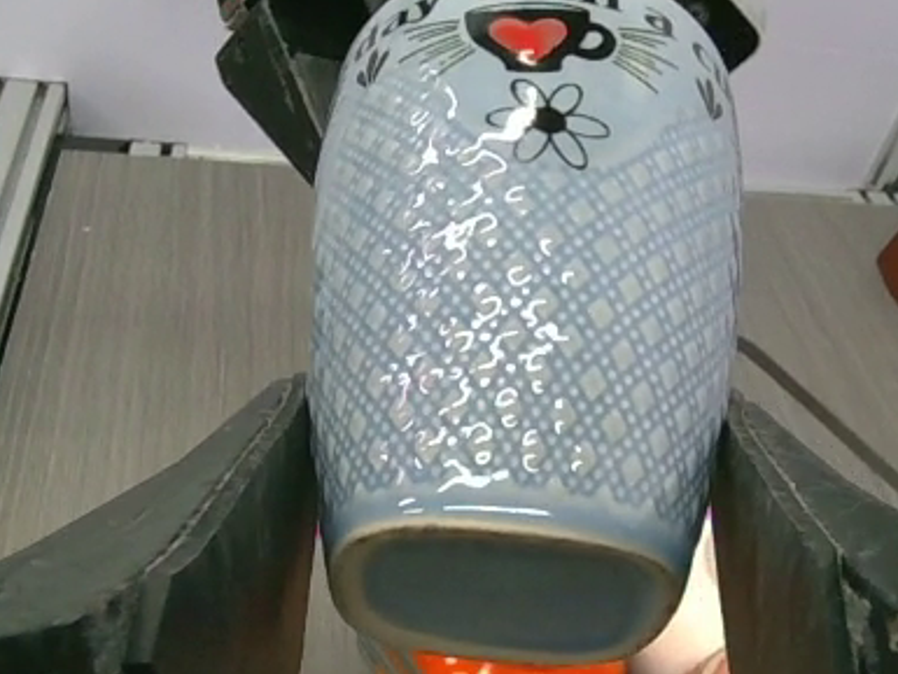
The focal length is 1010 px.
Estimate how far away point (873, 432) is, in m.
0.667
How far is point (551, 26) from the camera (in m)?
0.137
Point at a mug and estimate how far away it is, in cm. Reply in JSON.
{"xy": [530, 145], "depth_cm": 12.8}
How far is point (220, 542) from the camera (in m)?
0.091
